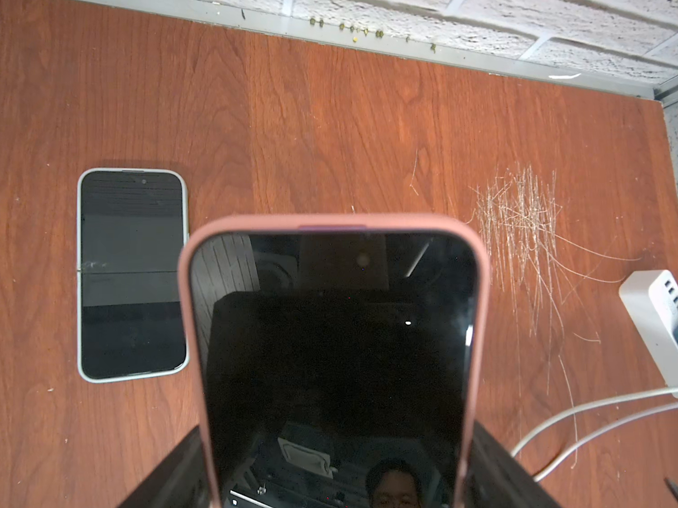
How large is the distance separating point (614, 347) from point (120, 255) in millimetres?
535

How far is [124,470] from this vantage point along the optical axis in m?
0.226

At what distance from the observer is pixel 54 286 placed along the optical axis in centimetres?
22.7

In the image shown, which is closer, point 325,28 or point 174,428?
point 174,428

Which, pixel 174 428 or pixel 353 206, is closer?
pixel 174 428

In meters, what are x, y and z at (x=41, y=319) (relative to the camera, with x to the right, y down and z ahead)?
(-0.219, 0.045, 0.223)

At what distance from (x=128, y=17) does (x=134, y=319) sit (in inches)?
9.49

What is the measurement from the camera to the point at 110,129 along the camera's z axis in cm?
25.0

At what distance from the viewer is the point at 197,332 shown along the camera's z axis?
0.074 m

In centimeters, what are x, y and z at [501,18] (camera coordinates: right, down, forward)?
(18.4, -25.1, 34.7)

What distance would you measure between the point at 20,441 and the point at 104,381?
6.4 cm

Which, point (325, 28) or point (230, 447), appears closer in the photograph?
point (230, 447)

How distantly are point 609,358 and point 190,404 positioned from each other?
465 mm

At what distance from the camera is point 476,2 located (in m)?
0.327

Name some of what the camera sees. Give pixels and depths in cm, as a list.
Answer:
- power strip (662, 327): 36.0 cm

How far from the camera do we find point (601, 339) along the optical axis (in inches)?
14.48

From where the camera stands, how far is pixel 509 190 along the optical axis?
35.5 cm

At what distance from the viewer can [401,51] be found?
0.355 meters
